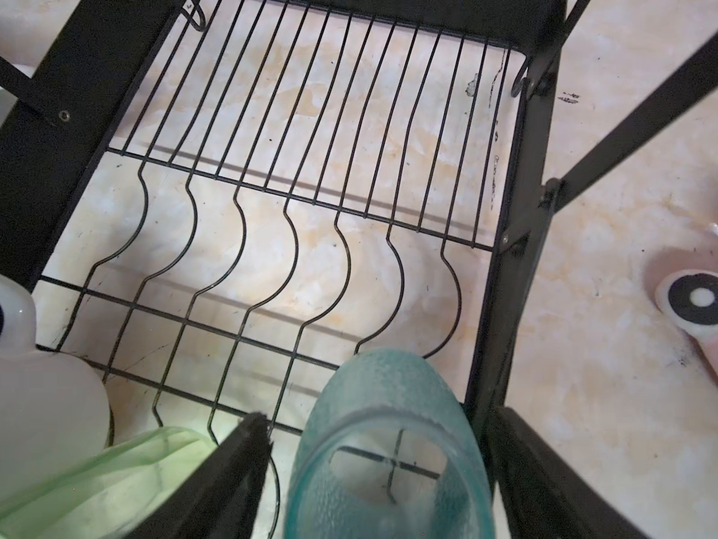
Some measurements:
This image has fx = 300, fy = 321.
- How far am I from the white mug, measured at the fingertips?
[A] 3.3 inches
[B] 6.2 inches
[C] 1.7 inches
- [B] 6.2 inches
